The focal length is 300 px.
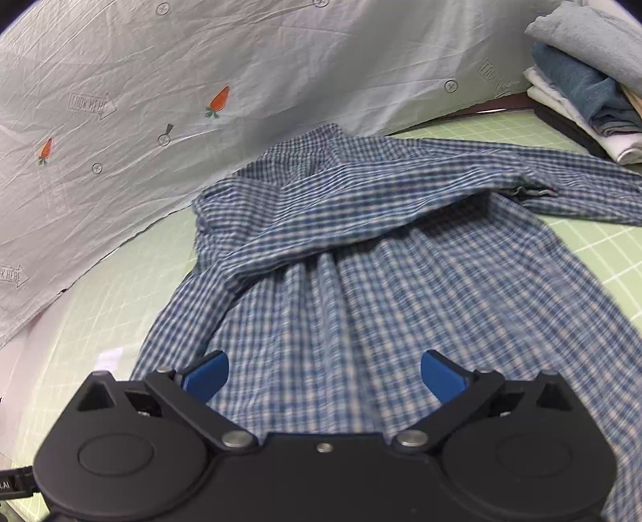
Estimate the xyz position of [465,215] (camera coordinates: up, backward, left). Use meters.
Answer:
(0.067, -0.288, -0.144)

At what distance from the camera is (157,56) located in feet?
1.227

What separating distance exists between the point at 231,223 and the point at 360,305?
202 millimetres

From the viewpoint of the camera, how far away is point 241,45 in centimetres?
39.6

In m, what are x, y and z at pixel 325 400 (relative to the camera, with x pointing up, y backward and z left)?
(-0.085, -0.196, 0.003)

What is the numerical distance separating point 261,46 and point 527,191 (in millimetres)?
481

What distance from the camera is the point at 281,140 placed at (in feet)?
1.763

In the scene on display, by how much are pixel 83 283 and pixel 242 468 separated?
2.337ft

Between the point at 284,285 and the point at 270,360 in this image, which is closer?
the point at 270,360

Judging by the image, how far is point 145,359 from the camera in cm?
24.1

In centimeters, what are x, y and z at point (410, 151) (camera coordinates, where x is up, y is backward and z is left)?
(18.2, -39.4, -11.7)

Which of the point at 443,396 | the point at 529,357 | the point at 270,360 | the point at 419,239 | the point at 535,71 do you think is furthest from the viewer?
the point at 535,71

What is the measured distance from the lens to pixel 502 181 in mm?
264

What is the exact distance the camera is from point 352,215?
1.008 ft

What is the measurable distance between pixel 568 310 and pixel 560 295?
1.5cm

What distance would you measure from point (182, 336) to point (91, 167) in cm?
53.0

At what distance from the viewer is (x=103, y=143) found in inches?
17.86

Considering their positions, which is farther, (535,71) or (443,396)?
(535,71)

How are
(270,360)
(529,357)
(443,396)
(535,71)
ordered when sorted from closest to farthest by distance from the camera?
(443,396)
(529,357)
(270,360)
(535,71)

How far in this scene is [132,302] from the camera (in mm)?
371

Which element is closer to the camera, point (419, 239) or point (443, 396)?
point (443, 396)

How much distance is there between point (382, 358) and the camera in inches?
8.13

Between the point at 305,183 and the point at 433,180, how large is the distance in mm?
182
